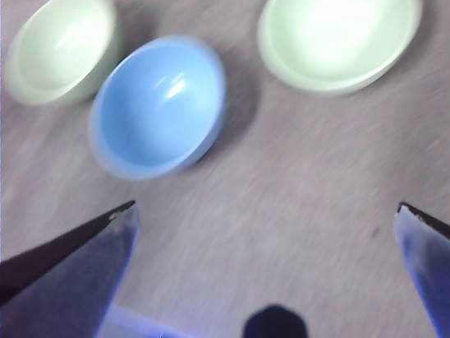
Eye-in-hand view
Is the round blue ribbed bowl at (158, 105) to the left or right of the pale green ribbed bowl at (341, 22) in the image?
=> Left.
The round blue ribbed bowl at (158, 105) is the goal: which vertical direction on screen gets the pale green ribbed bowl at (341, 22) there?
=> Down.
